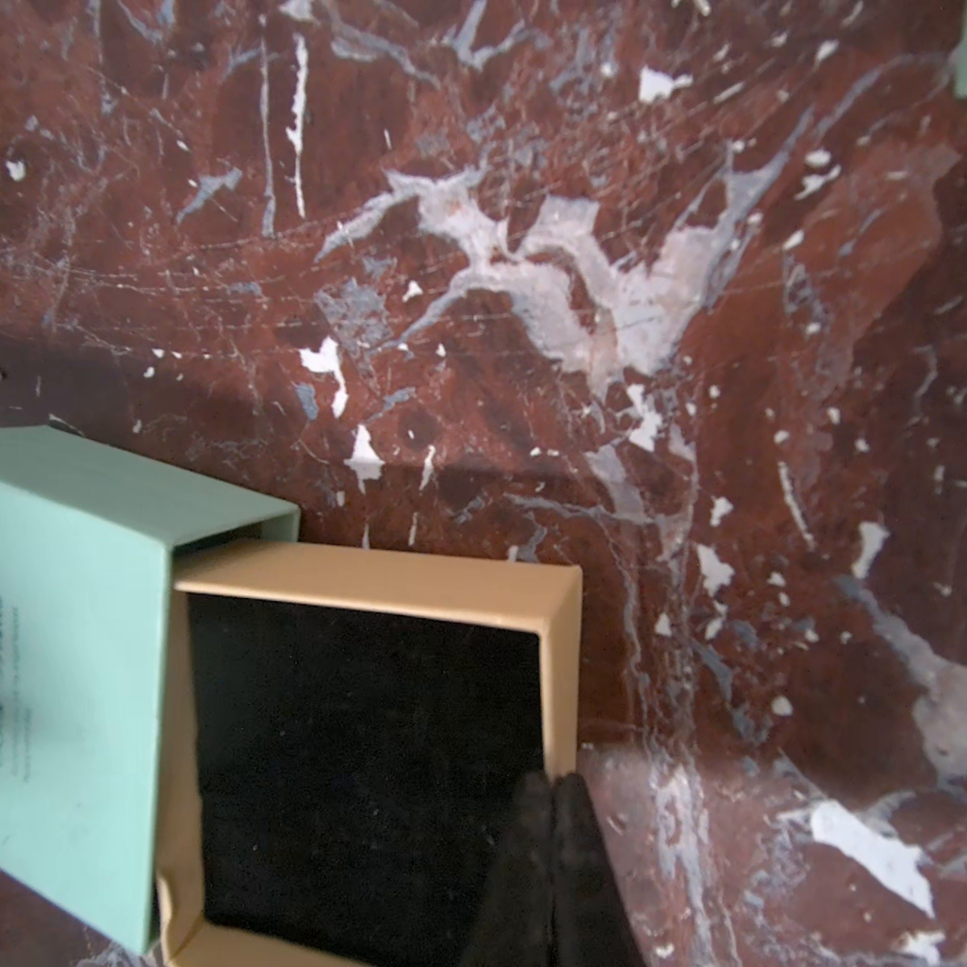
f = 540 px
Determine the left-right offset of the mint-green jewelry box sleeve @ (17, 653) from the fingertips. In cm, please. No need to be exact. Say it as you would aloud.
Twelve centimetres to the left
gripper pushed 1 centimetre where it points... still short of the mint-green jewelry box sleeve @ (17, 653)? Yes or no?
Yes
